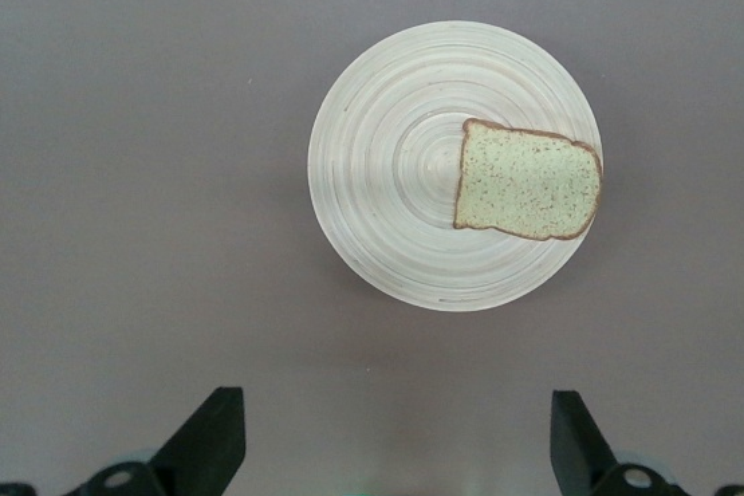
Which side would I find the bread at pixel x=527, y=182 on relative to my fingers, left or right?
right

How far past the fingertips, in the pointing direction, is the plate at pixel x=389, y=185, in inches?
15.7 inches

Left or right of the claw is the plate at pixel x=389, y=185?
left

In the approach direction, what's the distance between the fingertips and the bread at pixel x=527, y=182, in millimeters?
363 millimeters

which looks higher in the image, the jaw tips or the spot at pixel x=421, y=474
the jaw tips

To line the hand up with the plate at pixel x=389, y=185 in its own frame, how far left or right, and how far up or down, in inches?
left: 1.5 inches, up: 1.9 inches

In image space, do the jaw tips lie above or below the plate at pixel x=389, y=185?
below

